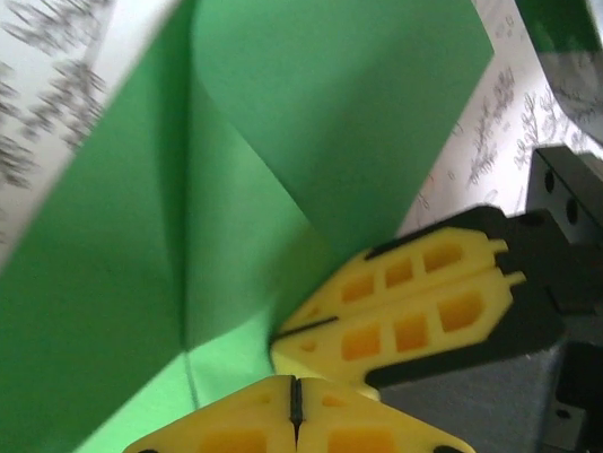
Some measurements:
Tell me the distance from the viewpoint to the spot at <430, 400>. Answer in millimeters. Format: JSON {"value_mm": 88}
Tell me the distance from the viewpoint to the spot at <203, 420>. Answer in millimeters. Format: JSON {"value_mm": 70}
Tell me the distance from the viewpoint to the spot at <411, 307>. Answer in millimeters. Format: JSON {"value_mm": 103}
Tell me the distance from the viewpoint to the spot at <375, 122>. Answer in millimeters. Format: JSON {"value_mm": 138}
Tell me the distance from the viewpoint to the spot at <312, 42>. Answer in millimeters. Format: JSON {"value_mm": 116}
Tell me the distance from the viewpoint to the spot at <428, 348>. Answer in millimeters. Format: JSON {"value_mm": 91}
